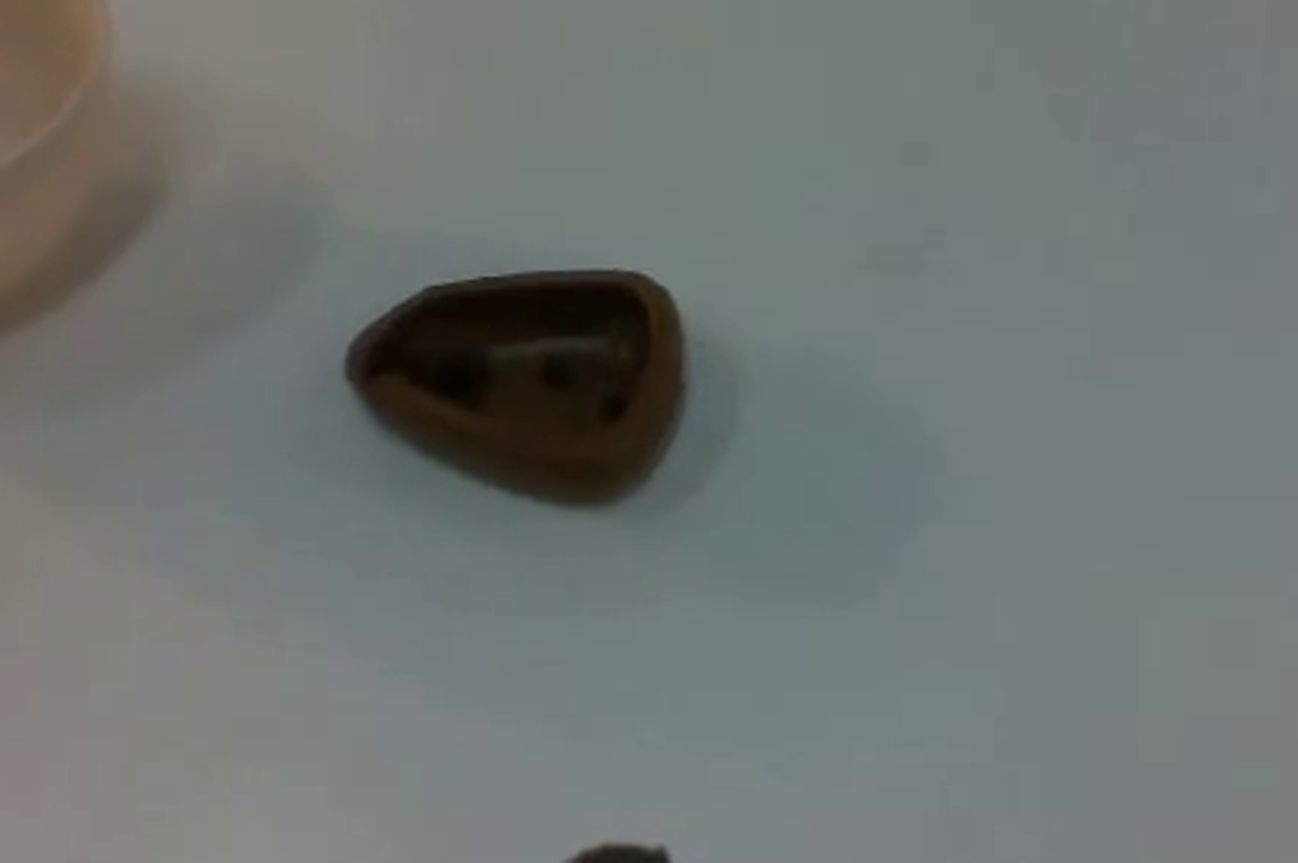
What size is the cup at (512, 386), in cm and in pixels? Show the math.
Real size ≈ 9.1 cm
Edge pixels: (355, 386), (683, 386)
Size in pixels = 683 - 355 = 328 px
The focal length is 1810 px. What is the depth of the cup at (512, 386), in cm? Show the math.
Distance from the camera = focal length · real size / size in pixels = 1810 · 9.1 / 328 = 50.2 cm
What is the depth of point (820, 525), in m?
0.491
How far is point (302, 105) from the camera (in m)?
0.608
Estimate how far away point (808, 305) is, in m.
0.547
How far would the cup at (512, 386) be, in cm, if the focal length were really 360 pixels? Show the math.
Distance from the camera = focal length · real size / size in pixels = 360 · 9.1 / 328 = 10.0 cm
